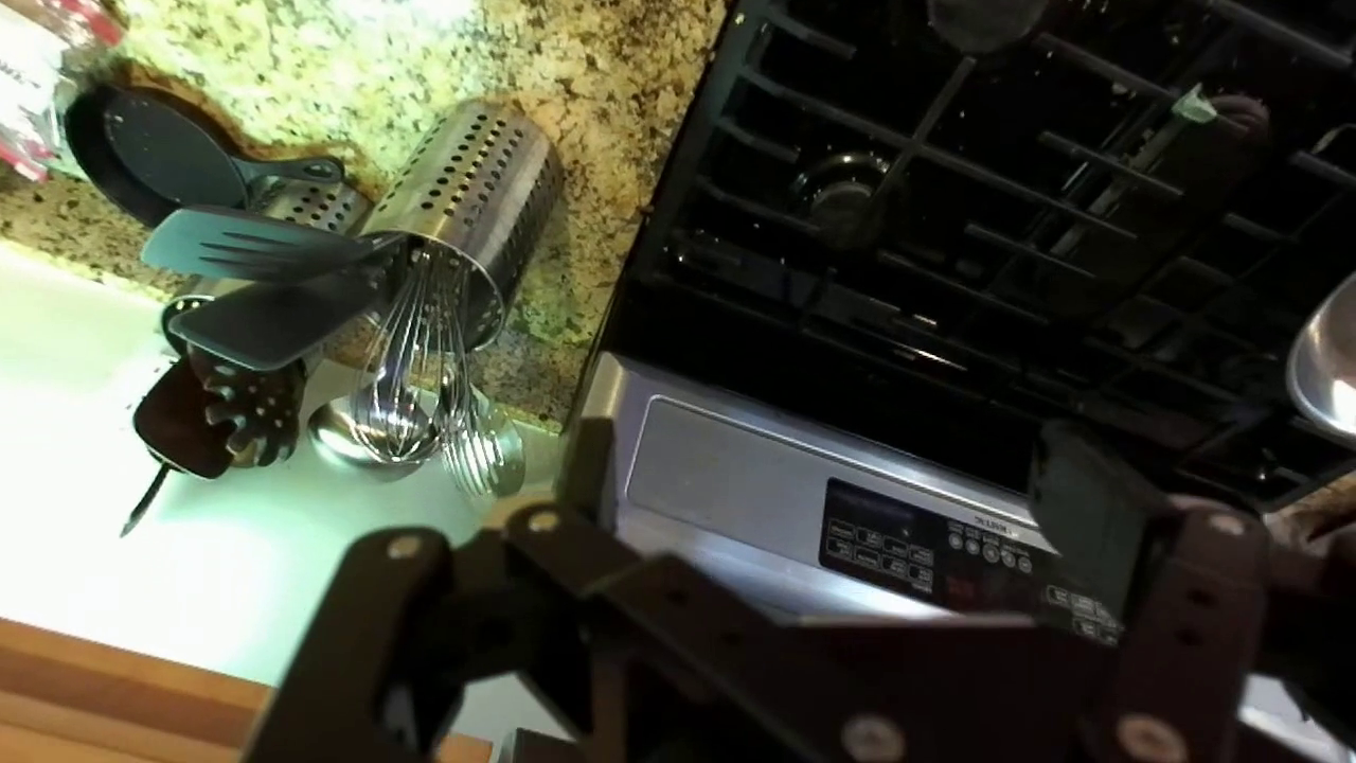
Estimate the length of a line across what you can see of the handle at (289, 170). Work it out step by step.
True span ≈ 9.9 cm
Endpoints: (237, 170), (344, 171)
Apparent span = √((344 - 237)² + (171 - 170)²) = 107 px
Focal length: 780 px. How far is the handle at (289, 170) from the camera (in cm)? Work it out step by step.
Distance from the camera = focal length · true span / apparent span = 780 · 9.9 / 107 = 72.2 cm
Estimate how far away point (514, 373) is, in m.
0.805
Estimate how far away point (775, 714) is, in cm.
7.2
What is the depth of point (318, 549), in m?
0.628
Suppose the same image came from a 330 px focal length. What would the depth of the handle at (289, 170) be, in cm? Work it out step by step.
Distance from the camera = focal length · true span / apparent span = 330 · 9.9 / 107 = 30.5 cm
